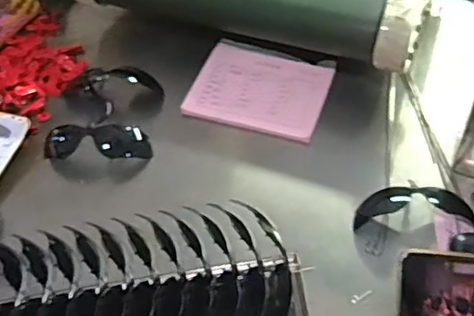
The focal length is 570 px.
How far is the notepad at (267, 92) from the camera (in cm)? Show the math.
Edges: (197, 75), (324, 106)
True size ≈ 17.9 cm
Size in pixels = sqrt((324 - 197)^2 + (106 - 75)^2) = 131 px
Depth = focal length * true size / size in pixels = 570 * 17.9 / 131 = 77.9 cm
